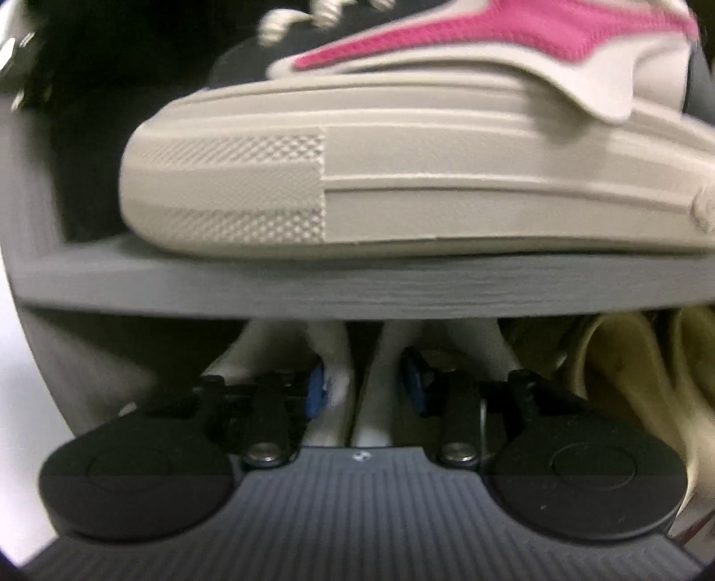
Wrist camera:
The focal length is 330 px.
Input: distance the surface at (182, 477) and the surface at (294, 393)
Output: 4.3 cm.
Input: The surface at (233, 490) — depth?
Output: 4.6 cm.
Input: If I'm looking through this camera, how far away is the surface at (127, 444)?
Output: 5.0 cm.
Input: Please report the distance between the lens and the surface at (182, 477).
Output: 4.6 cm.
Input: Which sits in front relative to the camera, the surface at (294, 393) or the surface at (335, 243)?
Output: The surface at (335, 243).
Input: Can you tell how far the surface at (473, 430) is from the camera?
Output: 6.4 cm.
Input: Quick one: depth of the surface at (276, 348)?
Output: 10.4 cm.
